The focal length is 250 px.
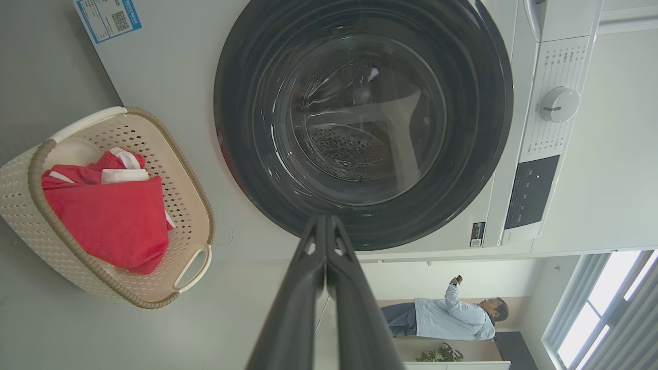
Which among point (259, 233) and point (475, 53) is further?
point (259, 233)

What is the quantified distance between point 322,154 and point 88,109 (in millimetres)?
350

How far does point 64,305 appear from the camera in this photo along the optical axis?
14.54 inches

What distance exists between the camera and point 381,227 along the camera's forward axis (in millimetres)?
412

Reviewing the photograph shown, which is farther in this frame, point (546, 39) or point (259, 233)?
point (259, 233)

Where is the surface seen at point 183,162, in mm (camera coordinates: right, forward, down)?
(-214, 371, -33)

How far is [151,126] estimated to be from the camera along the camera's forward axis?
0.33m

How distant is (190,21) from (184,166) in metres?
0.19

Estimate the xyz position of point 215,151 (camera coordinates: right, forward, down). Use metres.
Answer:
(-0.168, 0.375, -0.049)

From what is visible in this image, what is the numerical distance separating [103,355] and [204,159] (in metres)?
0.39

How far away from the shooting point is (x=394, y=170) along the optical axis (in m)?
0.40

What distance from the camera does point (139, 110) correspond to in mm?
318

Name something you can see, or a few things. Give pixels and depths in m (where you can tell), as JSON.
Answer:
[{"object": "person", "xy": [448, 320]}, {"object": "dark control panel", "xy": [531, 190], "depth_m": 0.379}, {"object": "dial", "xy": [560, 104], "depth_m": 0.300}]

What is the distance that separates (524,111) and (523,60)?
0.211 feet

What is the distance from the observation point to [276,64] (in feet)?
1.03

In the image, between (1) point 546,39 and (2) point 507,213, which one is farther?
(2) point 507,213

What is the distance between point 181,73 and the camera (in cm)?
31.5

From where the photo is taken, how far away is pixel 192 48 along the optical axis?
0.981ft
